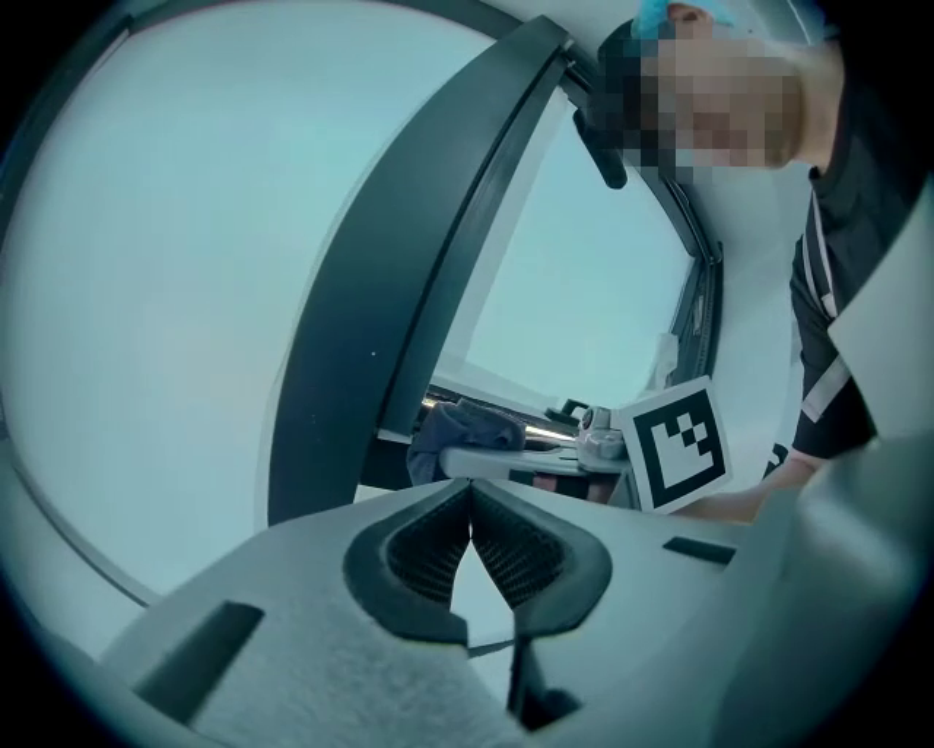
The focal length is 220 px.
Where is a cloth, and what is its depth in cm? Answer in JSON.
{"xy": [463, 430], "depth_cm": 16.3}
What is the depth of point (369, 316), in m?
0.152
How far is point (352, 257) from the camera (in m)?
0.139
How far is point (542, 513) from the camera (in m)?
0.070
